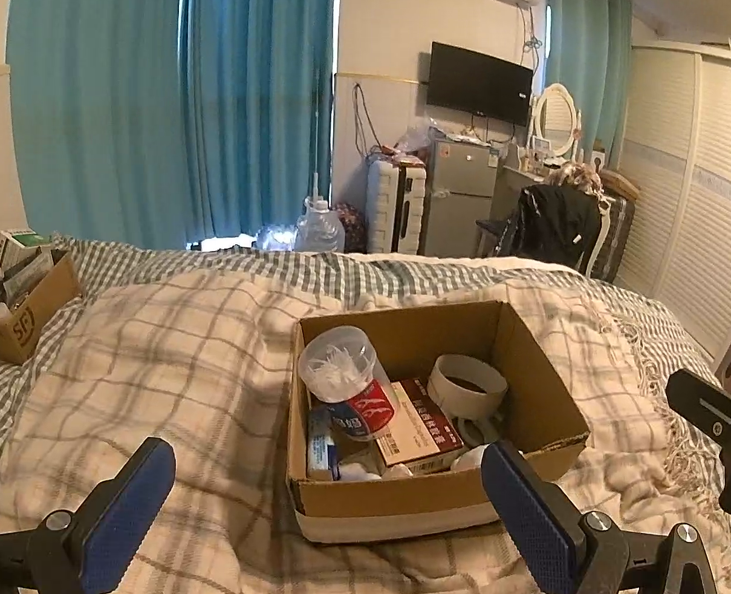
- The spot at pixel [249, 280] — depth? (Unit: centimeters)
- About 50 centimetres
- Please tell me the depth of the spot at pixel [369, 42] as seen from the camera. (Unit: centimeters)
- About 193 centimetres
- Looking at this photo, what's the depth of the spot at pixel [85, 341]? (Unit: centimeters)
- About 34 centimetres
